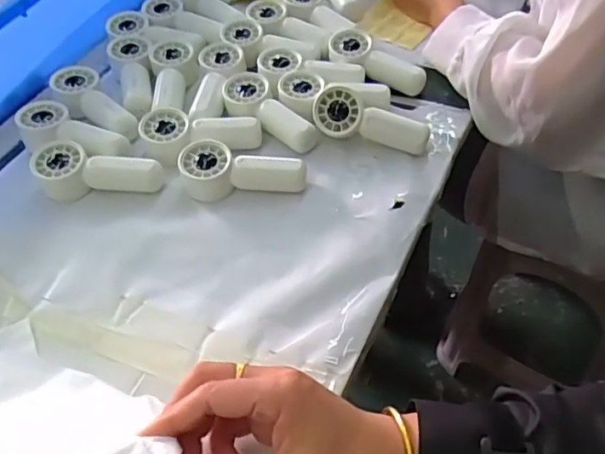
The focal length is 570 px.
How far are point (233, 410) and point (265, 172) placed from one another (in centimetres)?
24.3

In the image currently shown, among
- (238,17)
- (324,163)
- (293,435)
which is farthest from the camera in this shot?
(238,17)

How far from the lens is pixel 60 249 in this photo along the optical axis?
1.650 feet

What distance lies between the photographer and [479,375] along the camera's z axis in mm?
1157

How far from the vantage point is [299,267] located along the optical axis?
1.547 ft

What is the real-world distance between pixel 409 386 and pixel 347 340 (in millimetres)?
792

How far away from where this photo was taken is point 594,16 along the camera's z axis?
0.437 metres

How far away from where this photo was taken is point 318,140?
0.557 metres

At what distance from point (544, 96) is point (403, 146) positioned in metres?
0.131

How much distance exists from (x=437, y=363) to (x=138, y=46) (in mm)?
862

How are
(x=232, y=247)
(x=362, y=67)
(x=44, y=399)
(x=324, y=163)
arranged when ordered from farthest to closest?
(x=362, y=67) → (x=324, y=163) → (x=232, y=247) → (x=44, y=399)

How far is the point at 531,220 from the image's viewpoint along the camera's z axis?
2.437 feet

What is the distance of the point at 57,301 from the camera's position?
1.535 feet

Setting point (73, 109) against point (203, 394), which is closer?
point (203, 394)

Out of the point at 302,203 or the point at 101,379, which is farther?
the point at 302,203

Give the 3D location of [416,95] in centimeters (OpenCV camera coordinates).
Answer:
(12.1, -13.9, 60.8)

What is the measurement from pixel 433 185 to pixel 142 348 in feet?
0.947

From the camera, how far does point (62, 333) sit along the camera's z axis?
0.447 metres

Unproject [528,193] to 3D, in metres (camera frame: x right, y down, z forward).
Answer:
(0.290, -0.043, 0.719)

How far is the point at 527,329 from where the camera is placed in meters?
1.216

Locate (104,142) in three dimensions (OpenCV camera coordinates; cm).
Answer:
(-18.3, -7.8, 55.0)

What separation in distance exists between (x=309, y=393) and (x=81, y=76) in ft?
1.464

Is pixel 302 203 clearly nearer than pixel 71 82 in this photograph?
Yes
